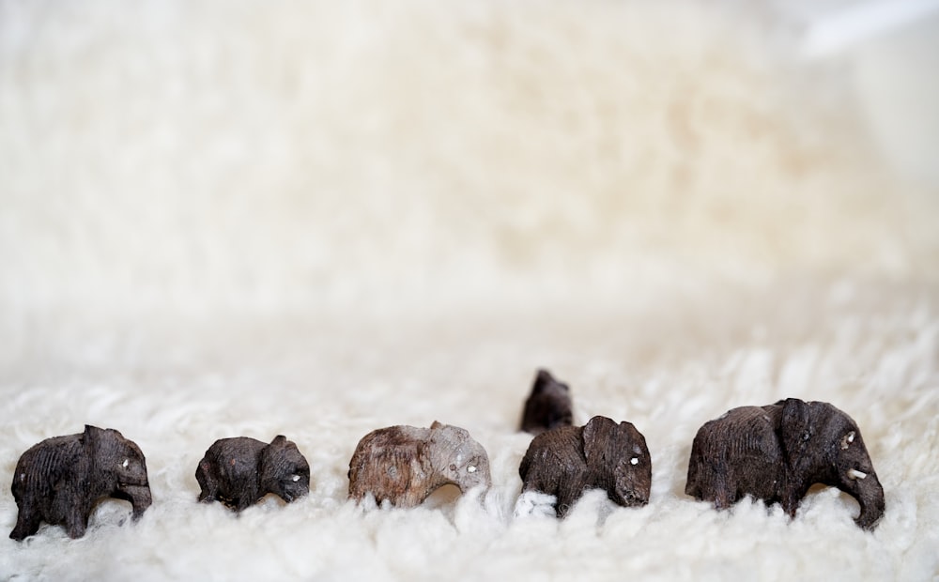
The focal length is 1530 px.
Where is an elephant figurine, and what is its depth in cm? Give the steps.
Position in the image: (784, 458)
Opposite edges: (692, 451), (872, 464)
Span in the image = sqrt((872 - 692)^2 + (464 - 451)^2) = 180 px
Actual span: about 4.8 cm
Distance = focal length * actual span / span in the image = 1530 * 4.8 / 180 = 40.8 cm
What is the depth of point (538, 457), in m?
0.410
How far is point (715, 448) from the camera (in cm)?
40.9
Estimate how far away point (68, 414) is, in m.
0.487
